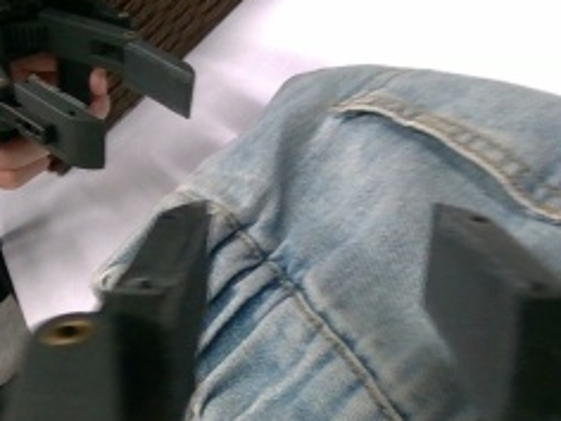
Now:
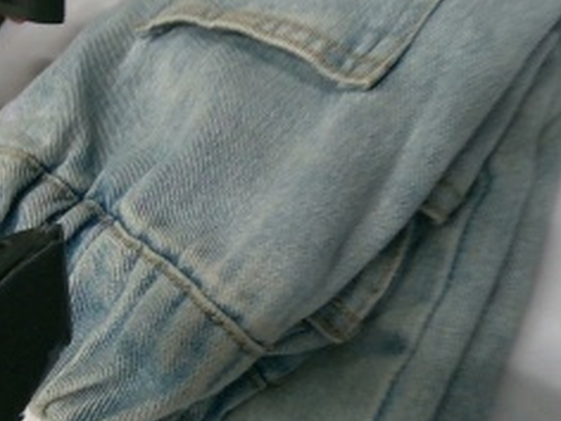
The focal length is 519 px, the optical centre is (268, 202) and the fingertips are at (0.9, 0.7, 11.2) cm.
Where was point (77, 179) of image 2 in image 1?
[265, 241]
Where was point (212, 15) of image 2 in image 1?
[408, 114]
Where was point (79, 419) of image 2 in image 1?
out of view
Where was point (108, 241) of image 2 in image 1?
[291, 310]
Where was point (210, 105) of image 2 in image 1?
[399, 204]
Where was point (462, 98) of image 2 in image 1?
out of view
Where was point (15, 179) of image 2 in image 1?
[216, 233]
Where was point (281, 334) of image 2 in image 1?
out of view
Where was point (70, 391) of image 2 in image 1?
out of view
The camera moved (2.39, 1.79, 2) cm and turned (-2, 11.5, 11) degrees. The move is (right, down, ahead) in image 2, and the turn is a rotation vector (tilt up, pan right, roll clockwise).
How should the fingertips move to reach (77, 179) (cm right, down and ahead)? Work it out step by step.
In image 1: (265, 241)
Lens distortion: small
Corrected for the turn = (265, 241) rotated by (2, -11.5, -11) degrees = (166, 233)
Shift in x = 166 - 77 = 89 px
Pixels from centre = 166 - 268 = -102 px
Depth = (focal length * move right - pixels from centre * move ahead) / shift = (519 * 2.39 - (-102) * 2) / 89 = (1240.41 - (-204)) / 89 = 1444.41 / 89 = 16.2 cm
Right of the camera = (x - centre x) * depth / focal length = (77 - 268) * 16.2 / 519 = -6.0 cm
Down from the camera = (y - centre y) * depth / focal length = (179 - 202) * 16.2 / 519 = -0.7 cm
Offset = (right, down, depth) - fingertips = (-6.0, -0.7, 16.2) - (0.9, 0.7, 11.2) = (-6.9, -1.4, 5.0) cm
Is that point where the fingertips would close? no
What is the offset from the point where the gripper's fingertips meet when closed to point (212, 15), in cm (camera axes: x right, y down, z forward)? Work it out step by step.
In image 1: (408, 114)
Lens distortion: small
Corrected for the turn = (408, 114) rotated by (2, -11.5, -11) degrees = (281, 83)
Shift in x = 281 - 212 = 69 px
Pixels from centre = 281 - 268 = 13 px
Depth = (focal length * move right - pixels from centre * move ahead) / shift = (519 * 2.39 - 13 * 2) / 69 = (1240.41 - 26) / 69 = 1214.41 / 69 = 17.6 cm
Right of the camera = (x - centre x) * depth / focal length = (212 - 268) * 17.6 / 519 = -1.9 cm
Down from the camera = (y - centre y) * depth / focal length = (15 - 202) * 17.6 / 519 = -6.3 cm
Offset = (right, down, depth) - fingertips = (-1.9, -6.3, 17.6) - (0.9, 0.7, 11.2) = (-2.8, -7.0, 6.4) cm
Is that point where the fingertips would close? no
